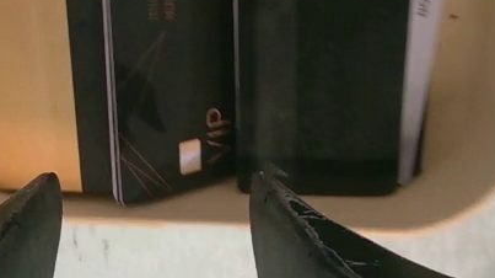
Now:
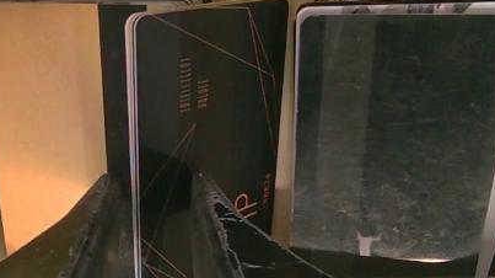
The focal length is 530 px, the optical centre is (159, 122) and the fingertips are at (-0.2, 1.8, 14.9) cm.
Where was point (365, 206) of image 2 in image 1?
[301, 111]
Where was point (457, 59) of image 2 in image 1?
out of view
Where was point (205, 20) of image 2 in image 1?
out of view
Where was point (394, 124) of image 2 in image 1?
[319, 33]
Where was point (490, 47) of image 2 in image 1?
out of view
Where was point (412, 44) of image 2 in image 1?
out of view
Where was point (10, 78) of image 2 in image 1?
out of view
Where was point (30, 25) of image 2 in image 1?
out of view
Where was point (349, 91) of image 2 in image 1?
[281, 5]
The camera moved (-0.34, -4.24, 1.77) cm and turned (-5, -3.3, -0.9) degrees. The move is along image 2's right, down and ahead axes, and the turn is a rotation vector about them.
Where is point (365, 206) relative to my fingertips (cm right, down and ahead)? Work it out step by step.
In image 1: (301, 111)
Lens distortion: small
Corrected for the turn = (301, 111) rotated by (5, 3.3, 0.9) degrees = (336, 66)
Shift in y = 66 − 206 = -140 px
Pixels from centre = 66 − 122 = -56 px
Depth = (focal length × move down − pixels from centre × move ahead) / shift = (530 × (-4.24) − (-56) × 1.77) / (-140) = (-2247.2 − (-99.12)) / (-140) = -2148.08 / (-140) = 15.3 cm
Right of the camera = (x − centre x) × depth / focal length = (365 − 159) × 15.3 / 530 = 5.9 cm
Down from the camera = (y − centre y) × depth / focal length = (206 − 122) × 15.3 / 530 = 2.4 cm
Offset = (right, down, depth) − fingertips = (5.9, 2.4, 15.3) − (-0.2, 1.8, 14.9) = (6.1, 0.6, 0.4) cm
Between the fingers? no
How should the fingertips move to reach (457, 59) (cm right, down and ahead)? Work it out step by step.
In image 1: out of view, so can't triangulate
Depth ≈ 13.7 cm
Right of the camera = (x − centre x) × depth / focal length = (457 − 159) × 13.7 / 530 = 7.7 cm
Down from the camera = (y − centre y) × depth / focal length = (59 − 122) × 13.7 / 530 = -1.6 cm
Offset = (right, down, depth) − fingertips = (7.7, -1.6, 13.7) − (-0.2, 1.8, 14.9) = (7.9, -3.4, -1.2) cm
Between the fingers? no
